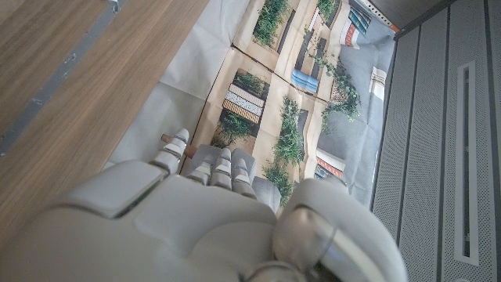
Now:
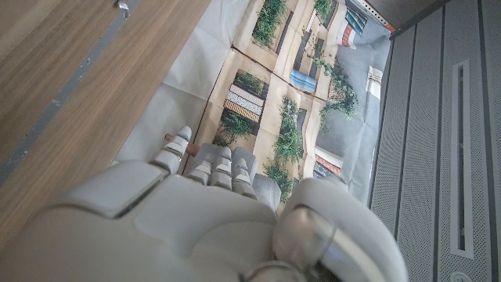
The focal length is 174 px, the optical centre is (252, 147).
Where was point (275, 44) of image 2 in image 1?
[276, 43]
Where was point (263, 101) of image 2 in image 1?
[263, 101]
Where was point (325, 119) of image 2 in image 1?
[327, 121]
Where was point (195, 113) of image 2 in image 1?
[193, 113]
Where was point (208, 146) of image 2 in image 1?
[206, 147]
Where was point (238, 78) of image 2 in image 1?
[238, 78]
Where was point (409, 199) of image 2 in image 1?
[413, 203]
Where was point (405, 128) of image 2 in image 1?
[409, 131]
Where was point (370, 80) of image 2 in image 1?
[374, 81]
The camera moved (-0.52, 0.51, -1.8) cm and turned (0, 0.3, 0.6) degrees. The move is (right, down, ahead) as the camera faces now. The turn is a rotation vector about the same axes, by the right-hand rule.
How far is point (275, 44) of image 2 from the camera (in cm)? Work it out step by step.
Match in image 1: (276, 43)
Lens distortion: small, but non-square pixels can throw off triangulation
Depth by eye ≈ 72.4 cm
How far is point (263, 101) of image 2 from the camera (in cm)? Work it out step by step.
Match in image 1: (263, 101)
Lens distortion: small
Corrected for the turn = (263, 101) rotated by (0, -0.3, -0.6) degrees = (262, 101)
Shift in x = 262 − 263 = -1 px, too small to triangulate
Depth by eye ≈ 63.2 cm
